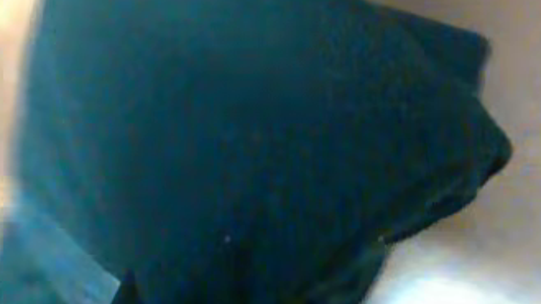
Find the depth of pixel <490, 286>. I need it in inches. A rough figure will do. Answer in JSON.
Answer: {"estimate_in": 6}
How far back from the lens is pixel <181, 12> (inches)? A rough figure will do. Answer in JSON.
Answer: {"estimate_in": 6}
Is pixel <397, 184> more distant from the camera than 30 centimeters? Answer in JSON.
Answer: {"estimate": false}
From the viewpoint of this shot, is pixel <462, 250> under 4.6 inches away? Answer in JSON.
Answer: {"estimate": false}
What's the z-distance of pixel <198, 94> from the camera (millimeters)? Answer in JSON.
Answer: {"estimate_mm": 139}
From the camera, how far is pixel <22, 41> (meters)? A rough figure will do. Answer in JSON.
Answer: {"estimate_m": 0.20}
